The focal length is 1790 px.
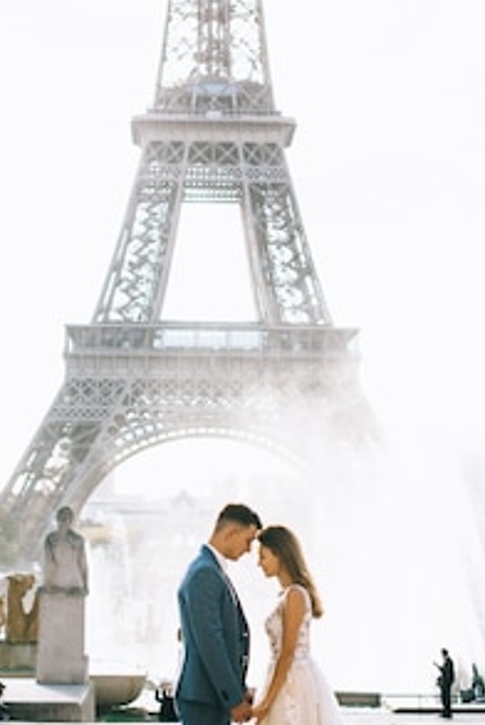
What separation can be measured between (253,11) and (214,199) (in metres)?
8.33

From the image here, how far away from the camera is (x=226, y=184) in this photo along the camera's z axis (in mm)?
76877

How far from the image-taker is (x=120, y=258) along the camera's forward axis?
74.3 m

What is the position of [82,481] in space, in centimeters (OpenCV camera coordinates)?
(-608, 450, 6908)

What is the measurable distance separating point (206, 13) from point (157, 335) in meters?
14.5

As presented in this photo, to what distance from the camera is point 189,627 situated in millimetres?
10211

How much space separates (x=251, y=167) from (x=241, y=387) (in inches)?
379

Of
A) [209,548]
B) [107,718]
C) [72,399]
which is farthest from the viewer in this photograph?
[72,399]

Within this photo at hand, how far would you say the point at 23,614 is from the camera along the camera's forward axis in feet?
110

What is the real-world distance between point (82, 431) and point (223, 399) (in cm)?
581

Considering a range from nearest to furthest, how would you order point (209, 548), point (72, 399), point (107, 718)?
point (209, 548) < point (107, 718) < point (72, 399)

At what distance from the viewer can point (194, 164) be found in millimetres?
75731

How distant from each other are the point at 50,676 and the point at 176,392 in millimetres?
43417

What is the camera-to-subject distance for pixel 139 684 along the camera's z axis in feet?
103

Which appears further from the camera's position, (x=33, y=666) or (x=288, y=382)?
(x=288, y=382)

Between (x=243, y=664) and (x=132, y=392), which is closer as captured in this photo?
(x=243, y=664)

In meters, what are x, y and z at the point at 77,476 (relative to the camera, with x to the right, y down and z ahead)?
(-6.27, 4.32, 69.13)

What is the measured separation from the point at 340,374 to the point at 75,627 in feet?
141

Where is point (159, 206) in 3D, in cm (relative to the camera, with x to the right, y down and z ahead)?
(-350, -657, 7553)

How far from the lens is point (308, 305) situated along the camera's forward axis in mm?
73858

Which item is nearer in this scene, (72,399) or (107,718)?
(107,718)

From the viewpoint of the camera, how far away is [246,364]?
72.5 m

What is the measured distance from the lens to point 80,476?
226ft
